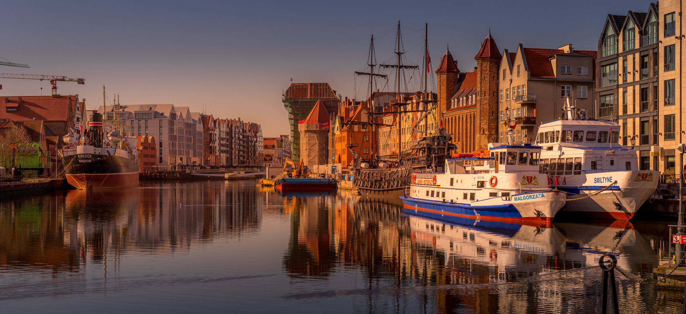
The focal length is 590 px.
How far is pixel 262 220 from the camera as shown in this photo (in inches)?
2181

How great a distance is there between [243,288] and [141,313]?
16.3 ft

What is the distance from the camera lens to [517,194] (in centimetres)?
4288

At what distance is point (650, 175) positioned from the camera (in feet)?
140

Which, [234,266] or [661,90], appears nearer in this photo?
[234,266]

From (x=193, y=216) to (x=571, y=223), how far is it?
3514 centimetres

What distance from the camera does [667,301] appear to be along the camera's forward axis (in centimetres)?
2069

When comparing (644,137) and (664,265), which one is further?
(644,137)

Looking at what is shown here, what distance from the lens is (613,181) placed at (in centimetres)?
4403

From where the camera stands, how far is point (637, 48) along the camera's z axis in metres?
59.5

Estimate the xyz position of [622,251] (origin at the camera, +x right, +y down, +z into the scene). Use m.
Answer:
(15.29, 5.17, 32.44)

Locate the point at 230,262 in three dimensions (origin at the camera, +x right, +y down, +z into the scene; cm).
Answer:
(-586, 550, 3083)

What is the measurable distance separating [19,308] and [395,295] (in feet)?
44.7

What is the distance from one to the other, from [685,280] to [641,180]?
27.4 m

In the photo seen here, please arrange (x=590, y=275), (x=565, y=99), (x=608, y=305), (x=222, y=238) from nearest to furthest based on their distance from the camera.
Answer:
(x=608, y=305)
(x=590, y=275)
(x=222, y=238)
(x=565, y=99)

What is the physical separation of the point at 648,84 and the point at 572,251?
3348cm

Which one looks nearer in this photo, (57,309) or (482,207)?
(57,309)

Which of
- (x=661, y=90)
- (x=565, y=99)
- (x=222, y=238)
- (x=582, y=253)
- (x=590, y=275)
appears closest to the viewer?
(x=590, y=275)

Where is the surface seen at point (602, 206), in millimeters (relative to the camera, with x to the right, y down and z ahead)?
(20083, 3833, 45844)

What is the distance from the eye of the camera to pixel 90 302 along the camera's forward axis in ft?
72.7

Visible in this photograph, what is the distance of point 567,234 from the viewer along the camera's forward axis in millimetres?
39906

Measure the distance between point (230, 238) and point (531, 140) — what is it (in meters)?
48.0

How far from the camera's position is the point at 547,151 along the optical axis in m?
51.7
